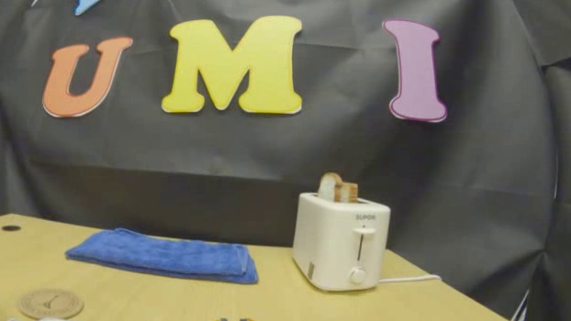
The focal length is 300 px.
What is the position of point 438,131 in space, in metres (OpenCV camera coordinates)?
(0.371, -0.087, 0.643)

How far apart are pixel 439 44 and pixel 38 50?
1.341 meters

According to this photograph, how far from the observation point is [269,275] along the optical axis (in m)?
0.497

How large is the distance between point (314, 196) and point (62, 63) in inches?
37.95

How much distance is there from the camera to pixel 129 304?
12.13 inches

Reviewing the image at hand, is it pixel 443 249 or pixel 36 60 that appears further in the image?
pixel 36 60

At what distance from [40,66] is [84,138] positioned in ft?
1.506

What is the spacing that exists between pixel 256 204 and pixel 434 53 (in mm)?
628

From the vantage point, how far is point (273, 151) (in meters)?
0.685

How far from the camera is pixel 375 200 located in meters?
0.671

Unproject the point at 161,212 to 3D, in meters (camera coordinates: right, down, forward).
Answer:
(-0.312, 0.146, 0.683)

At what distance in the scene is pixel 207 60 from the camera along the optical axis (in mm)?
728

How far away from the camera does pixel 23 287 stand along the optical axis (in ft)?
0.847

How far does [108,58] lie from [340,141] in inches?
29.35

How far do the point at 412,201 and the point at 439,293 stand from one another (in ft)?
0.934

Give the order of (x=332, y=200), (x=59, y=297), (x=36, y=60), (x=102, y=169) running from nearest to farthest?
(x=59, y=297), (x=332, y=200), (x=102, y=169), (x=36, y=60)

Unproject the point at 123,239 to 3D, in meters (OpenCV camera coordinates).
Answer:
(-0.336, 0.184, 0.526)

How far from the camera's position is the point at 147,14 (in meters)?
0.778

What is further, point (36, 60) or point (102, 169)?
point (36, 60)

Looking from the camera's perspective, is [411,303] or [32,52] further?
[32,52]

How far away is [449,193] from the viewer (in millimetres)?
641

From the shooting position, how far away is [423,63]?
639mm

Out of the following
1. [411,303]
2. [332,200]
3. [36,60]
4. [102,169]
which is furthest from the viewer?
[36,60]
